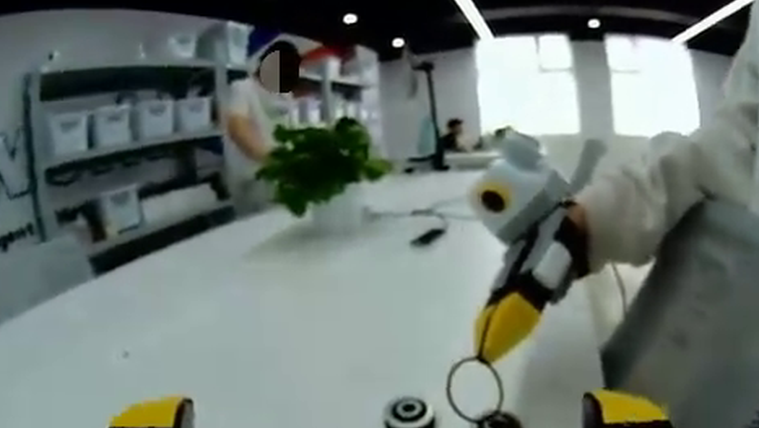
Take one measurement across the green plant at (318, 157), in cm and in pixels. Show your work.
Physical size ≈ 28.1 cm
Edge pixels: (269, 181), (365, 135)
Size in the image = √((365 − 269)² + (181 − 135)²) = 106 px
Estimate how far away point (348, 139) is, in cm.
86.7
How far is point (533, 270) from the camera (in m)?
0.23
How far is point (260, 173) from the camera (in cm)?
83.7
